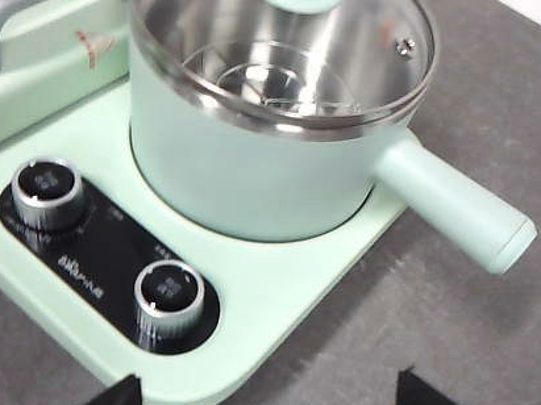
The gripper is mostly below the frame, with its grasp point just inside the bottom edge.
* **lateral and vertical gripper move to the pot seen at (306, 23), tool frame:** 19 millimeters to the right, then 71 millimeters up
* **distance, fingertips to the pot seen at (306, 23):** 236 millimeters
